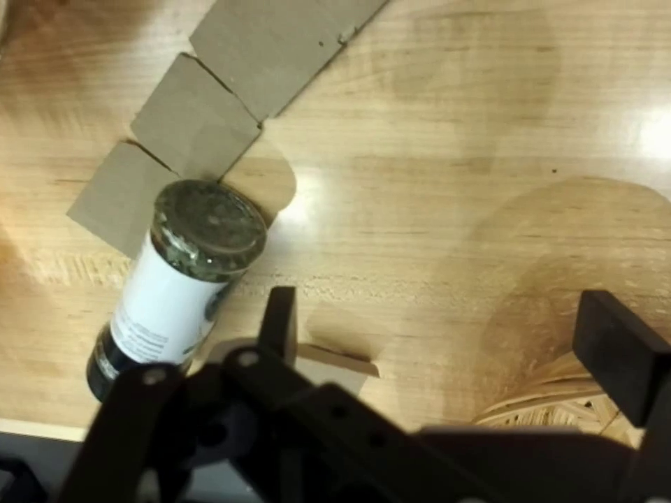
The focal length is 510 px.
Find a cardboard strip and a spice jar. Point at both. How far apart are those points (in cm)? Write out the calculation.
Cardboard strip: pixel (194, 126), depth ≈ 22.1 cm
Spice jar: pixel (204, 242), depth ≈ 20.3 cm
Gap in the image plane ≈ 5.1 cm
Depth gap = 22.1 - 20.3 = 1.8 cm
Straight-line distance = √(gap in the image plane² + depth gap²) = √(5.1² + 1.8²) = 5.4 cm
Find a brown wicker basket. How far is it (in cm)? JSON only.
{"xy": [561, 399], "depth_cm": 20.5}
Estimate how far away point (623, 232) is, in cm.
21.4
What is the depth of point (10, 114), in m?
0.239
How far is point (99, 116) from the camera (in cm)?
23.1
